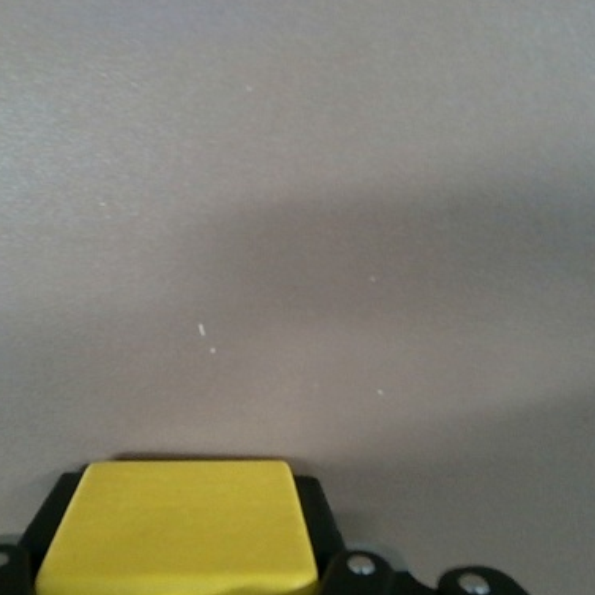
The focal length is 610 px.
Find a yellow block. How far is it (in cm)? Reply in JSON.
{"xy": [179, 562], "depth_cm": 11.1}
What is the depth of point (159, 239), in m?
0.147
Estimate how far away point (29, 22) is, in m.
0.142
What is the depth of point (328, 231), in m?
0.144
